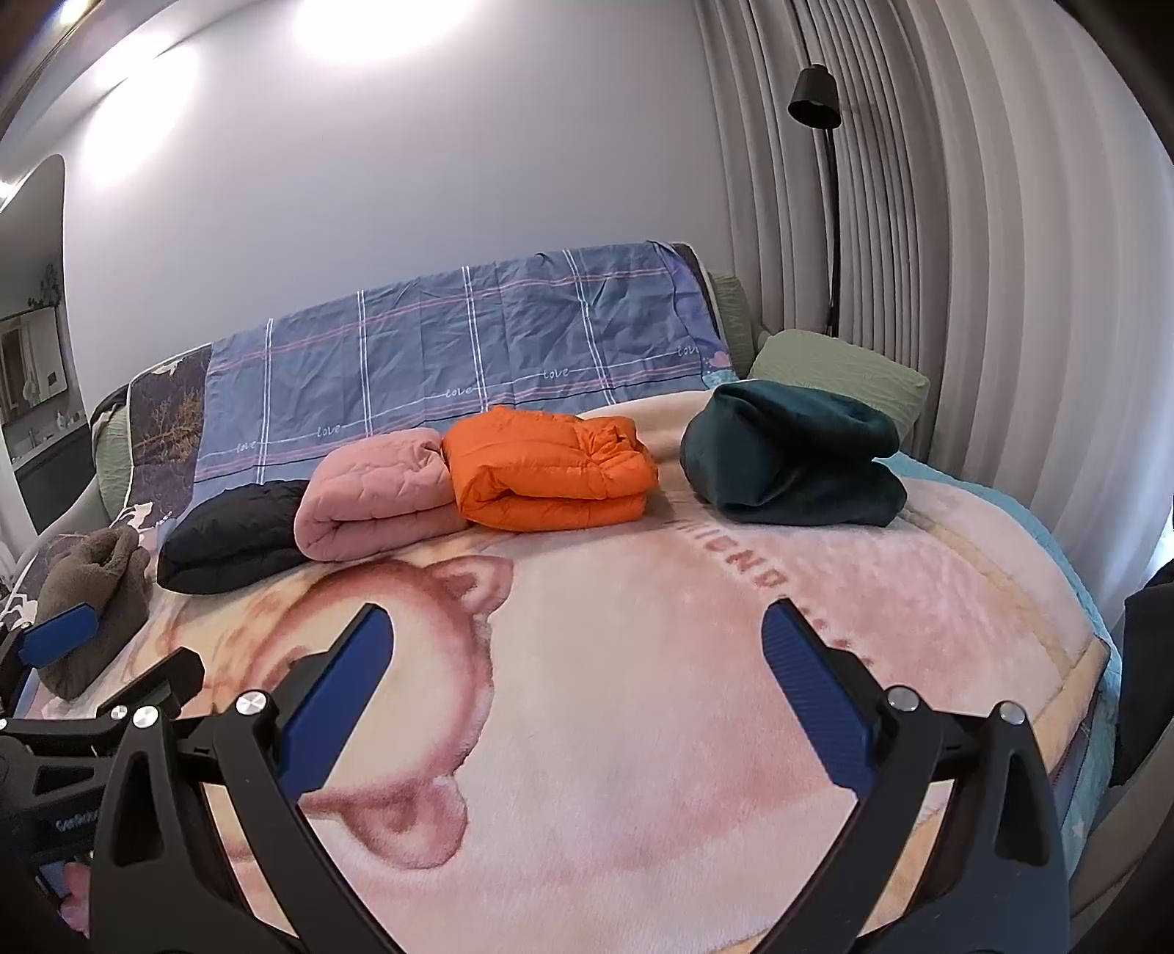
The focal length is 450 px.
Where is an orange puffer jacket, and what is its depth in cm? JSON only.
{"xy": [523, 468], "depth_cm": 42.1}
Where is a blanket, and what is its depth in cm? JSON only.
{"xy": [577, 759], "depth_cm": 22.7}
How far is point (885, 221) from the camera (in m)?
0.75
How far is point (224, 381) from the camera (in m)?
0.95
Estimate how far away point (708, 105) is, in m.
1.16
